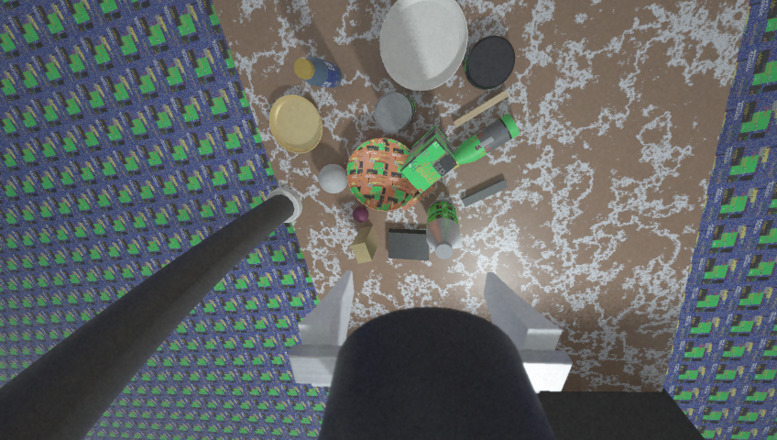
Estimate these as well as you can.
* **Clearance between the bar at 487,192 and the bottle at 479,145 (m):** 0.070
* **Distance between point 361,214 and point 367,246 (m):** 0.077
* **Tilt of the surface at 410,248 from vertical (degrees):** 90
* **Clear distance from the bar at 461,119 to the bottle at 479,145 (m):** 0.028
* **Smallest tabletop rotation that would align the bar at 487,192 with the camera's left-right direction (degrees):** 31
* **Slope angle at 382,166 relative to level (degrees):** 0
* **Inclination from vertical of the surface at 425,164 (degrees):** 90
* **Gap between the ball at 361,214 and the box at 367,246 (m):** 0.022
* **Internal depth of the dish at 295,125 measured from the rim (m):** 0.017
